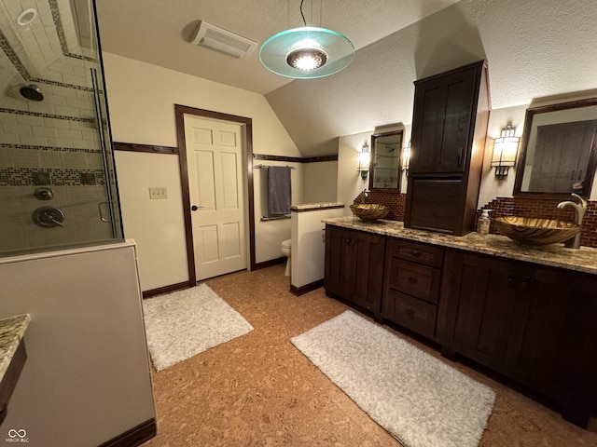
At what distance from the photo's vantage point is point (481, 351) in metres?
1.57

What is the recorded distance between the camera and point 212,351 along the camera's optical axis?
72.1 inches

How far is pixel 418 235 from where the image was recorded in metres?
1.86

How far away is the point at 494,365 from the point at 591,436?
44 centimetres

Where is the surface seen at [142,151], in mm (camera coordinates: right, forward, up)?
(-1594, 2375, 737)

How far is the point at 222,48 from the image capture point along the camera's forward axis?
199 centimetres

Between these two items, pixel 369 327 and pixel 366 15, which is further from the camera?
pixel 369 327

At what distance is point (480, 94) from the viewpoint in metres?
1.66

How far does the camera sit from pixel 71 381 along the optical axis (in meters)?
1.03

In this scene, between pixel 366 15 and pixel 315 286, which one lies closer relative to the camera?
pixel 366 15

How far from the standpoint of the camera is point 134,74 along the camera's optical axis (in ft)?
7.43

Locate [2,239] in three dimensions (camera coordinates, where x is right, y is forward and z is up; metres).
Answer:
(-1.19, 0.94, -0.07)

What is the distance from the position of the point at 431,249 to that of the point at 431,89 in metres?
1.24

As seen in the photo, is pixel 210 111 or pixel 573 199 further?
pixel 210 111

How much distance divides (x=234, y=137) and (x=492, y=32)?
2630 mm

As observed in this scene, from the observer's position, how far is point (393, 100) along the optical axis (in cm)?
227

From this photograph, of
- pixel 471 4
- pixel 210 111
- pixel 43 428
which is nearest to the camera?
pixel 43 428

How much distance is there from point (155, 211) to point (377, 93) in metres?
2.61

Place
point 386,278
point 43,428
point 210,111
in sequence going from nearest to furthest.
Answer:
1. point 43,428
2. point 386,278
3. point 210,111

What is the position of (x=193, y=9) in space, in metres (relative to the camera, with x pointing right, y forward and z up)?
(-0.71, 1.58, 1.45)

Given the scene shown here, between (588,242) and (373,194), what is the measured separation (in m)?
1.70

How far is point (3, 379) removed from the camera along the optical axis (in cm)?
65

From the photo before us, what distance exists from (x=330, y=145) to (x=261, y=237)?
1.66 m
